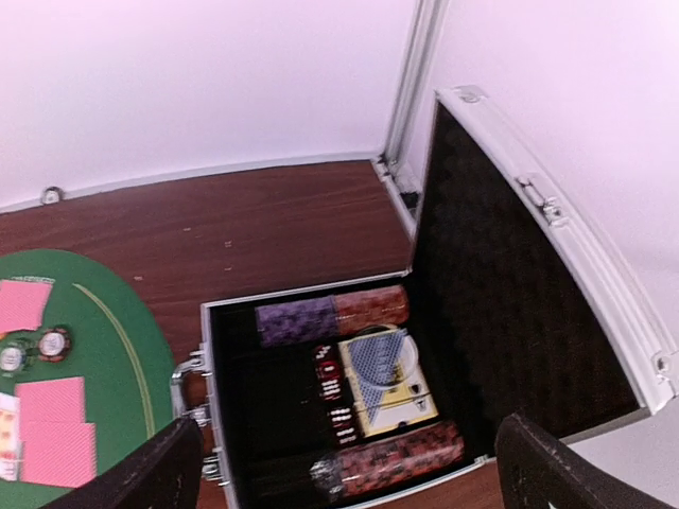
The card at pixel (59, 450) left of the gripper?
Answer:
Yes
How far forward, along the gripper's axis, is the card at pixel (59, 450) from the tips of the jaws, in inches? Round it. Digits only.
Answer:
3
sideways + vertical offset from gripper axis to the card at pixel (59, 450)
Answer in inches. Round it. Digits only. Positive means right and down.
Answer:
[-11, 7]
